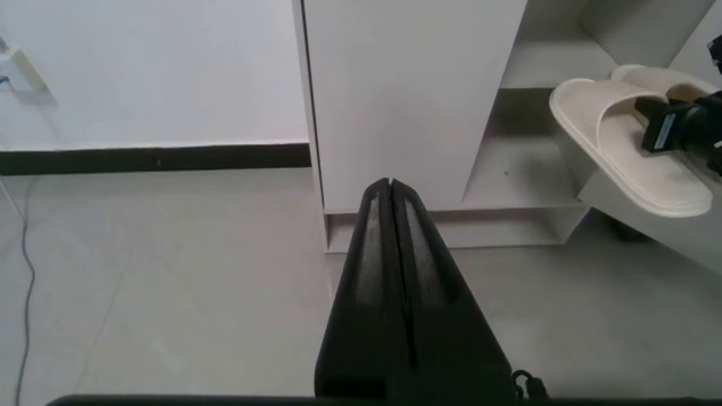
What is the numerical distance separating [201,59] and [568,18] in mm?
680

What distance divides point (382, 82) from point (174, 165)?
613 mm

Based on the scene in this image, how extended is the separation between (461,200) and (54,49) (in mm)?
786

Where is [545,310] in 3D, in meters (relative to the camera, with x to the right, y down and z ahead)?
(0.363, 0.202, 0.707)

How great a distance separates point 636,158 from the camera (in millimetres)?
362

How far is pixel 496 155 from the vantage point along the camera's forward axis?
2.417 ft

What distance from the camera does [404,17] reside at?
39.9 cm

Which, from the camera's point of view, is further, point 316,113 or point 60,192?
point 60,192

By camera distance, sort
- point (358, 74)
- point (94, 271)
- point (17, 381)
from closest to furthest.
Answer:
point (358, 74) → point (17, 381) → point (94, 271)

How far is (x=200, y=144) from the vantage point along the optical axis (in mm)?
832

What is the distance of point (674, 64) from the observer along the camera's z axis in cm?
46.1

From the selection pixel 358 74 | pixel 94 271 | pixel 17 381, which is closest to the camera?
pixel 358 74

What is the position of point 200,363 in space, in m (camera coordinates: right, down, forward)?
(-0.273, 0.272, 0.634)

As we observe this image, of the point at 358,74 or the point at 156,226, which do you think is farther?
the point at 156,226

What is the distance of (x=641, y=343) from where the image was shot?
2.199 ft

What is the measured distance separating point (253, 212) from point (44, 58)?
1.553 feet

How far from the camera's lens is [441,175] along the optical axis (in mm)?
593

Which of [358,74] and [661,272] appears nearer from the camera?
[358,74]

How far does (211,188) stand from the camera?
85.3 centimetres

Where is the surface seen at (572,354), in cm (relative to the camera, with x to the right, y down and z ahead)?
(38.7, 26.7, 65.5)

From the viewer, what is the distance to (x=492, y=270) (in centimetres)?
75.8

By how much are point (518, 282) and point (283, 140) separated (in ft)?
1.93

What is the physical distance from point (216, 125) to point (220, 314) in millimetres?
396
